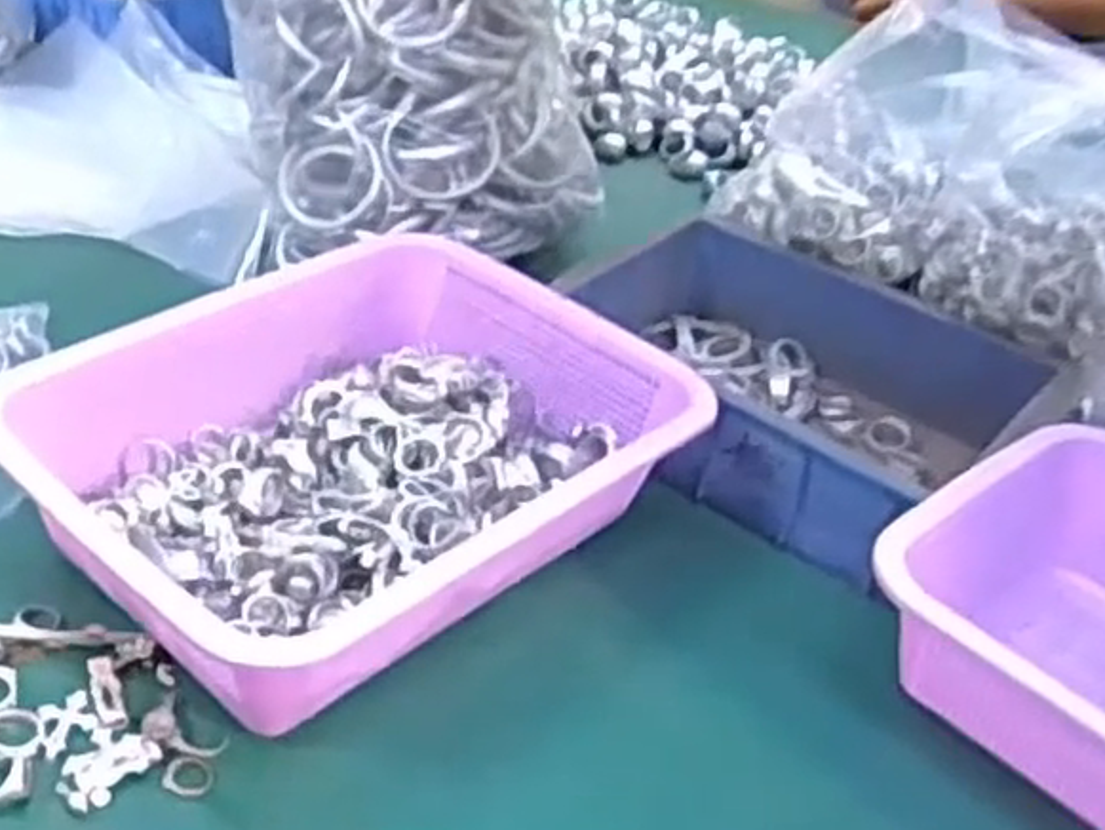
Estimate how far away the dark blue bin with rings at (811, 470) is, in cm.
73.4
